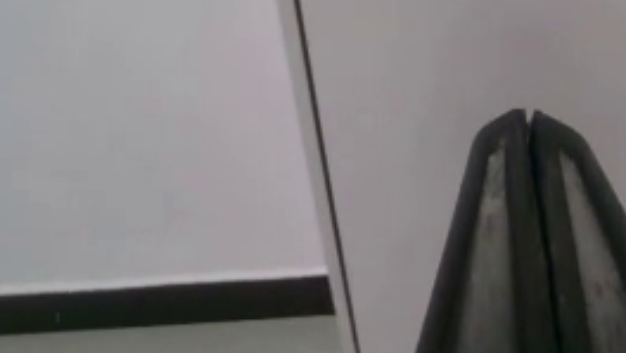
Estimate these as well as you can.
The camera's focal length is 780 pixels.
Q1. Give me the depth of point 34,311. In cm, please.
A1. 105.7

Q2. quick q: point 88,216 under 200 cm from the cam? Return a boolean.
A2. True

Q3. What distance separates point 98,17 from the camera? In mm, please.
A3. 786

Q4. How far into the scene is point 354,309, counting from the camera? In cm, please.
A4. 59.4

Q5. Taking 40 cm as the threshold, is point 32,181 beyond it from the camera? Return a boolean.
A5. True

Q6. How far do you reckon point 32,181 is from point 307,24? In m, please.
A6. 0.587

